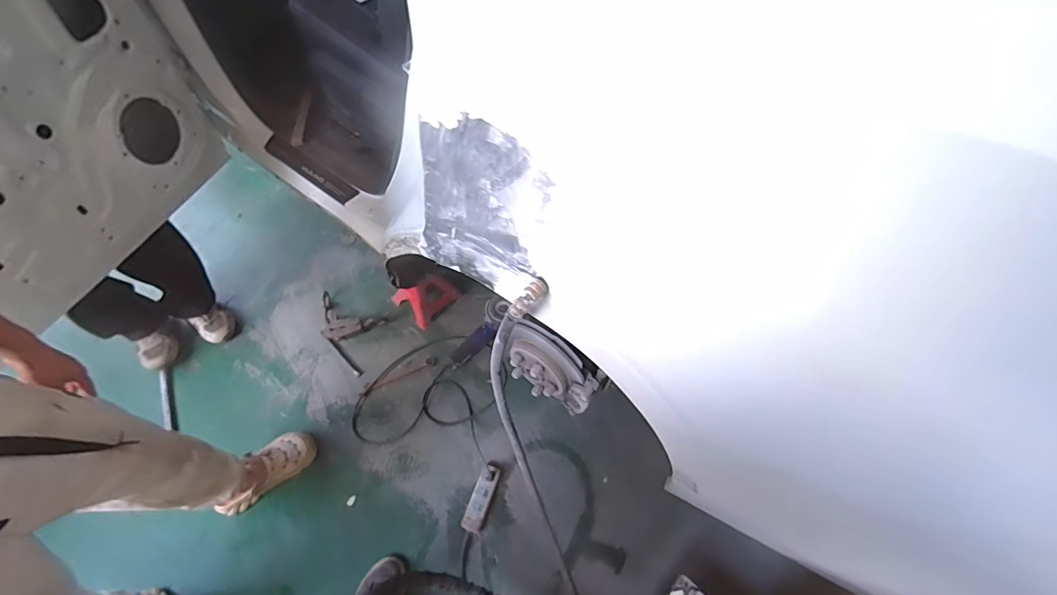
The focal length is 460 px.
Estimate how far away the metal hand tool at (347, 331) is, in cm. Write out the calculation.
Opposite edges: (323, 291), (386, 322)
Actual span parallel to the image plane ~ 23.3 cm
Apparent span = sqrt((386 - 323)**2 + (322 - 291)**2) = 70 px
Depth = focal length * actual span / apparent span = 460 * 23.3 / 70 = 153.1 cm
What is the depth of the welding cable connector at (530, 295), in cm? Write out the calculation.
Opposite edges: (544, 280), (512, 318)
Actual span parallel to the image plane ~ 6.5 cm
Apparent span = sqrt((544 - 512)**2 + (318 - 280)**2) = 50 px
Depth = focal length * actual span / apparent span = 460 * 6.5 / 50 = 59.8 cm
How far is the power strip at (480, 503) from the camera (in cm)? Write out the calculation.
Opposite edges: (493, 464), (468, 532)
Actual span parallel to the image plane ~ 20.5 cm
Apparent span = sqrt((493 - 468)**2 + (532 - 464)**2) = 72 px
Depth = focal length * actual span / apparent span = 460 * 20.5 / 72 = 131.0 cm
